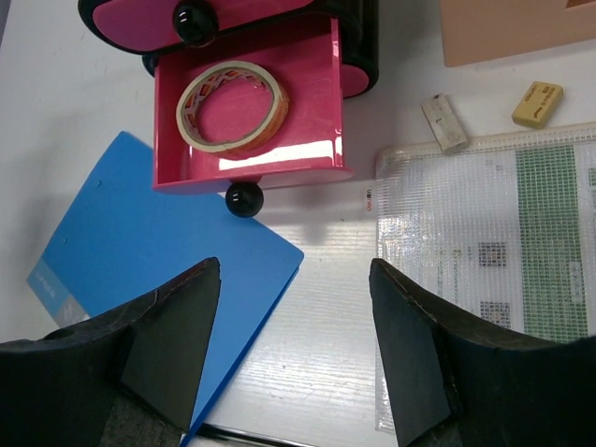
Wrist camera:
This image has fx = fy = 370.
In this image, the depth of the pouch seen at (486, 242) is roughly 28.0 cm.
In this image, the depth of the spot at pixel (371, 324) is roughly 30.6 cm.
In this image, the depth of the tape roll seen at (233, 95) is roughly 32.5 cm.
In this image, the depth of the spot at pixel (277, 185) is roughly 30.4 cm.
In this image, the depth of the spot at pixel (435, 229) is roughly 29.8 cm.
In this image, the depth of the spot at pixel (205, 91) is roughly 33.0 cm.
The spot at pixel (366, 409) lies at roughly 29.5 cm from the camera.
Measured from the camera, the spot at pixel (557, 40) is 28.1 cm away.
